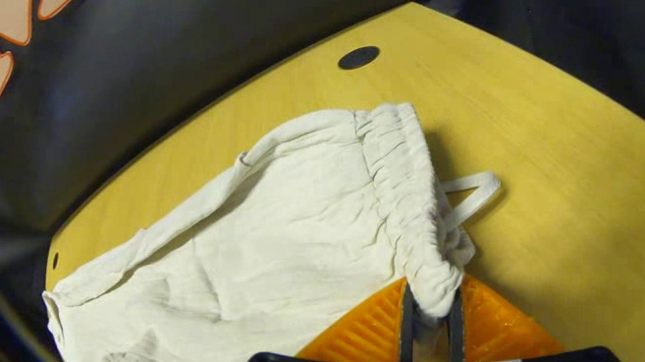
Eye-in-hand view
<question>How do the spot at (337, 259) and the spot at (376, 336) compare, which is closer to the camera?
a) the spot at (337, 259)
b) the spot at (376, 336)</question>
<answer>b) the spot at (376, 336)</answer>
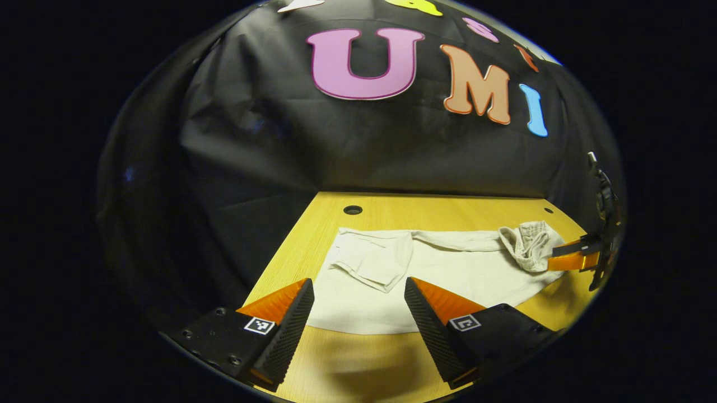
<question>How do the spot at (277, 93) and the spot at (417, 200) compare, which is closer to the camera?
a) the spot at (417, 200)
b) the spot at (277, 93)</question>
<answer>b) the spot at (277, 93)</answer>
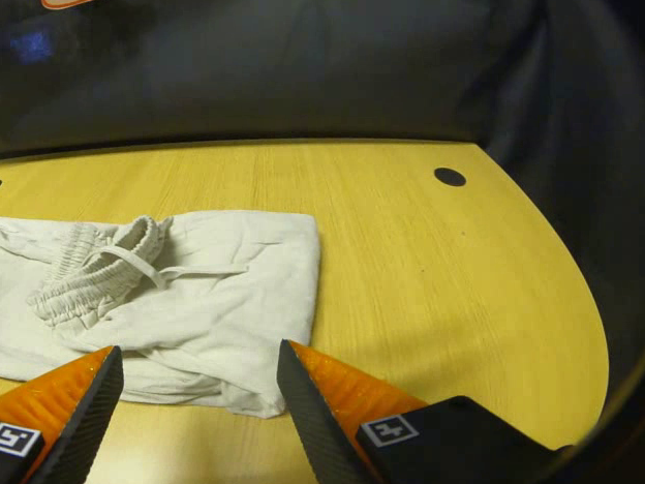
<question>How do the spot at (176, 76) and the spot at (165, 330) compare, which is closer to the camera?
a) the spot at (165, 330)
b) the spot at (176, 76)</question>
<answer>a) the spot at (165, 330)</answer>
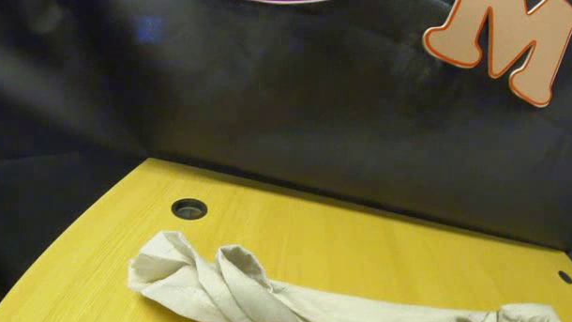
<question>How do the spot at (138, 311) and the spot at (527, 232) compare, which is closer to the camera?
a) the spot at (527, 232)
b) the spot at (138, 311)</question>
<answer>b) the spot at (138, 311)</answer>
